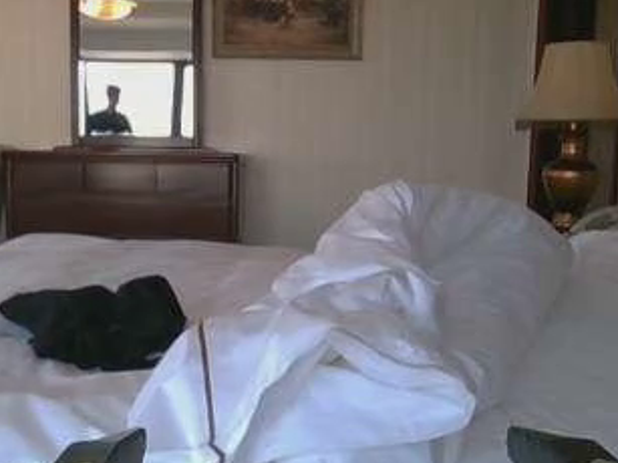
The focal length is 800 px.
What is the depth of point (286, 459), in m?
0.723
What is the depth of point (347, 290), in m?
0.813
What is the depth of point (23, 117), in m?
4.308
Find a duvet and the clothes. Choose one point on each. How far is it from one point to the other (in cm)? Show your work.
Duvet: at (383, 315), depth ≈ 74.3 cm
Clothes: at (97, 323), depth ≈ 114.0 cm
Offset in the image plane ≈ 36.3 cm
Depth offset = 114.0 - 74.3 = 39.7 cm
Straight-line distance = sqrt(offset in the image plane^2 + depth offset^2) = sqrt(36.3^2 + 39.7^2) = 53.8 cm
